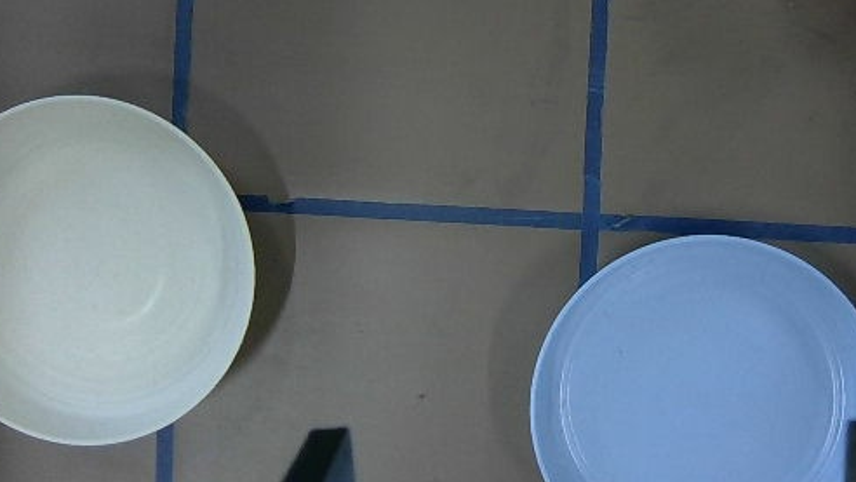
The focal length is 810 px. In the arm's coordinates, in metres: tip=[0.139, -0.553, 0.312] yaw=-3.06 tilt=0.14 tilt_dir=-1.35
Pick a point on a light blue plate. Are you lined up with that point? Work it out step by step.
Light blue plate: pixel (707, 369)
Going straight down, the gripper lands at: (568, 263)
Gap right in the picture: about 0.079 m
Gap up in the picture: about -0.065 m
Picture right, in the arm's axes = (cos(yaw), sin(yaw)) = (cos(-3.06), sin(-3.06)) = (-0.997, -0.082)
Picture up, in the arm's axes = (-sin(yaw), cos(yaw)) = (0.082, -0.997)
Move = gap right * picture right + gap up * picture up = 0.079 * (-0.997, -0.082) + (-0.065) * (0.082, -0.997) = (-0.084, 0.058) m
Goal = tip + move = (0.139, -0.553) + (-0.084, 0.058) = (0.055, -0.495) m
Length of the move = sqrt((-0.084)^2 + 0.058^2) = 0.102 m
Lined up (within 0.02 m)? 0.102 >= 0.02, so no
